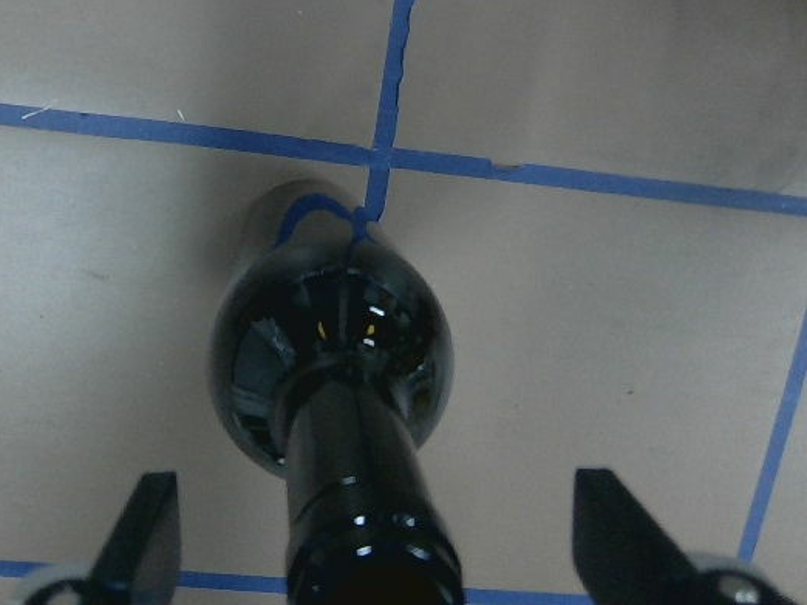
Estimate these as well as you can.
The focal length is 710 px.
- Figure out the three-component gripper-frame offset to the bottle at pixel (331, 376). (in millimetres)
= left 9 / up 24 / forward 8
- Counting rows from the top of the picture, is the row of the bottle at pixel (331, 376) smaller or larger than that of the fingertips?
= smaller
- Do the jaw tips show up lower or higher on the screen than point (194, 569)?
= higher
